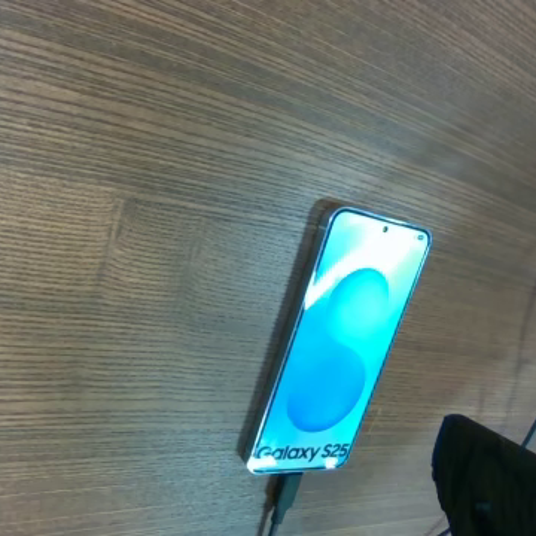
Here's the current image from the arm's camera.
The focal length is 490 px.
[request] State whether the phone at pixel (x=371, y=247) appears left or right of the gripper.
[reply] Right.
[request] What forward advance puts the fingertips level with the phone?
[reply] 14.4 cm.
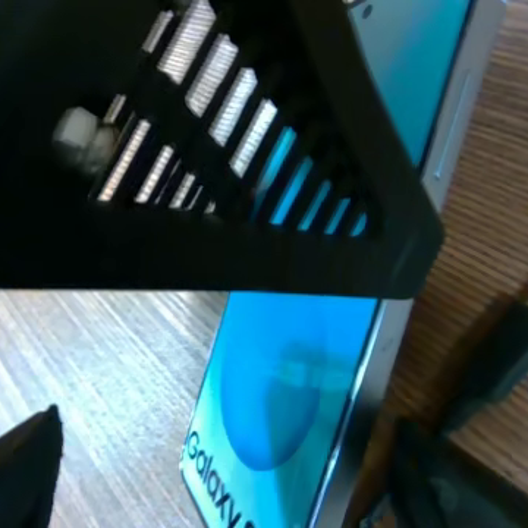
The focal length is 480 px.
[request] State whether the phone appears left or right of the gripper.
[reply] Right.
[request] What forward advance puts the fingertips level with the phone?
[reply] 2.2 cm.
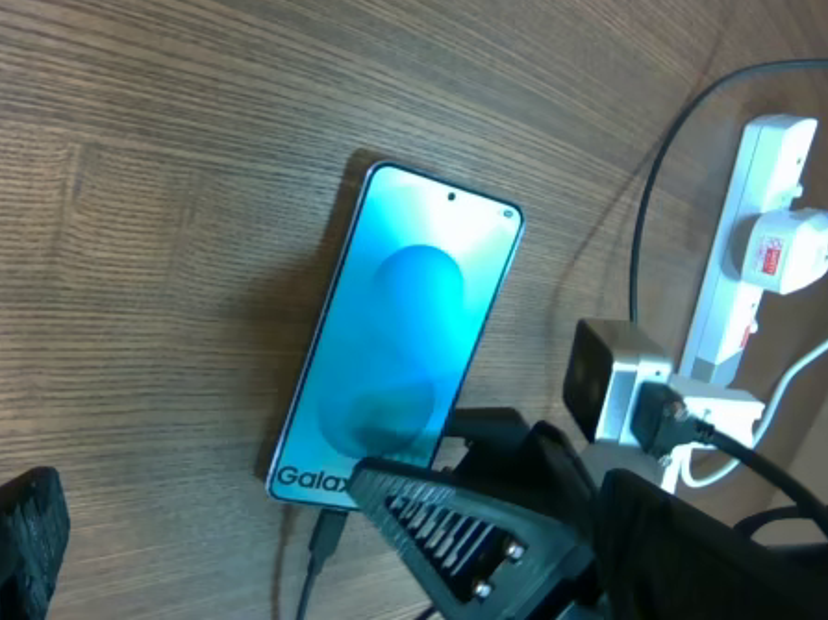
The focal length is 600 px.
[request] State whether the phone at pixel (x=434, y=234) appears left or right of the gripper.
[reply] Right.
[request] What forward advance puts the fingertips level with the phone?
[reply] 15.0 cm.
